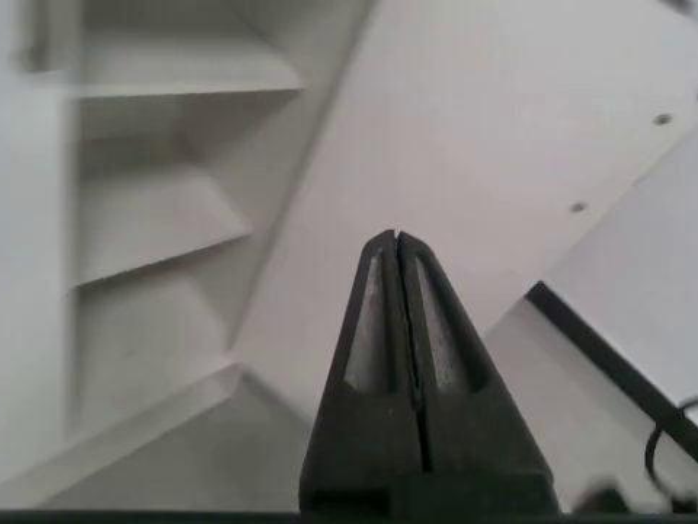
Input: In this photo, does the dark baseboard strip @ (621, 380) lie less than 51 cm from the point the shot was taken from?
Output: No.
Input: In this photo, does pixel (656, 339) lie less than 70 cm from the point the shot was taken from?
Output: No.
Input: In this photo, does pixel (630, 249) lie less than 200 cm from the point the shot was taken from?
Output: Yes.
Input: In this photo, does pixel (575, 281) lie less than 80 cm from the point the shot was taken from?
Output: No.
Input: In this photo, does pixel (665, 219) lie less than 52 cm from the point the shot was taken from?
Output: No.
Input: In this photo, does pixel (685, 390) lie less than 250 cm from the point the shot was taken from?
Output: Yes.
